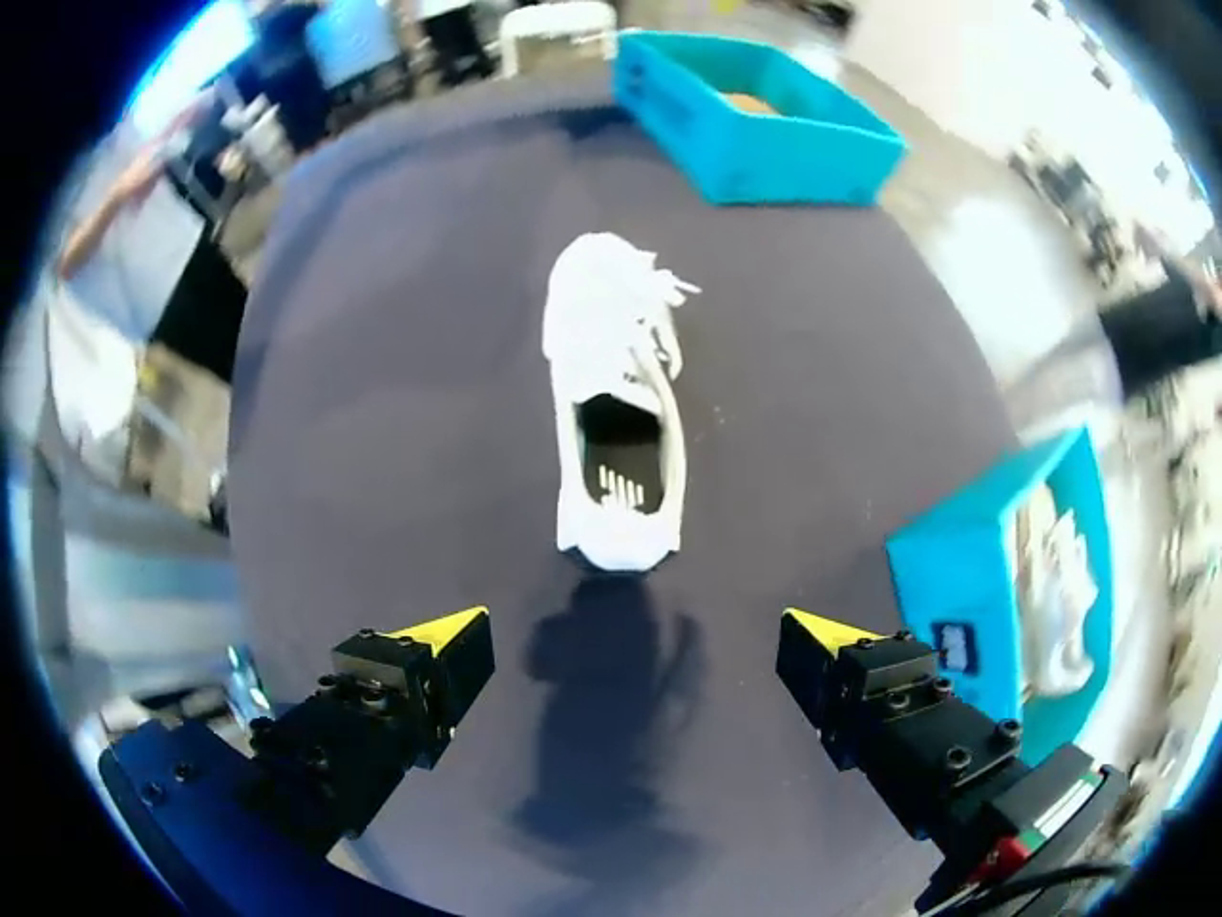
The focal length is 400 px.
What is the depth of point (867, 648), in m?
0.073
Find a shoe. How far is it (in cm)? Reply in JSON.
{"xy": [615, 392], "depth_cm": 22.8}
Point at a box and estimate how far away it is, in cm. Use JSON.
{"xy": [974, 575], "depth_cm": 21.6}
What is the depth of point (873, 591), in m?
0.315
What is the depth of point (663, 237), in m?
0.384
